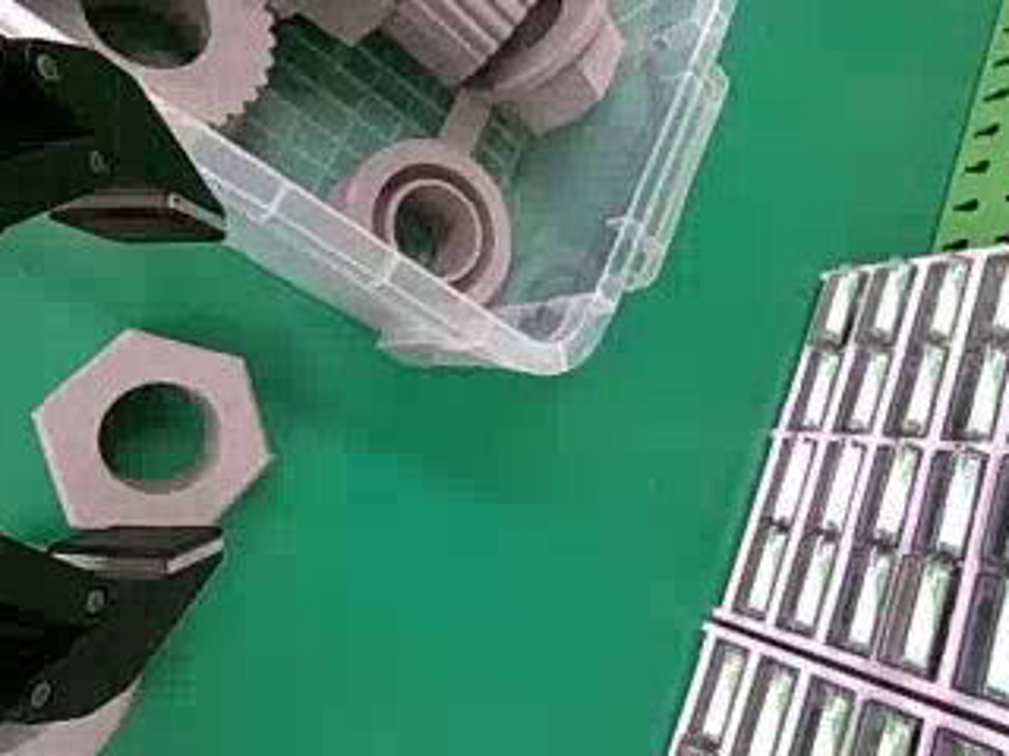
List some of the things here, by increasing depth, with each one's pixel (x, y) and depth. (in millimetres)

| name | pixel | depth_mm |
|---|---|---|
| gray hexagonal nut | [67, 420] | 282 |
| clear plastic bin | [594, 203] | 357 |
| gray flanged bushing | [565, 55] | 364 |
| gray flanged bushing | [439, 181] | 376 |

